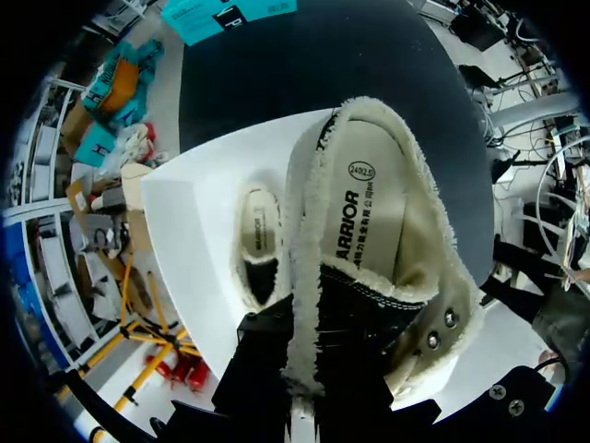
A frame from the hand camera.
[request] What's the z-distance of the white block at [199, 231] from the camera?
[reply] It's 32.2 centimetres away.
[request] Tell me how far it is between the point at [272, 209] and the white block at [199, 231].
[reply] About 14.9 centimetres.
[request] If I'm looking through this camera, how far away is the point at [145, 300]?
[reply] Looks like 126.2 centimetres.
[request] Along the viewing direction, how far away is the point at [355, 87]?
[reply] 29.0 centimetres.
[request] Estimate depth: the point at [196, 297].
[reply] The depth is 28.4 centimetres.
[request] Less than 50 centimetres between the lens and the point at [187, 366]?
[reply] no
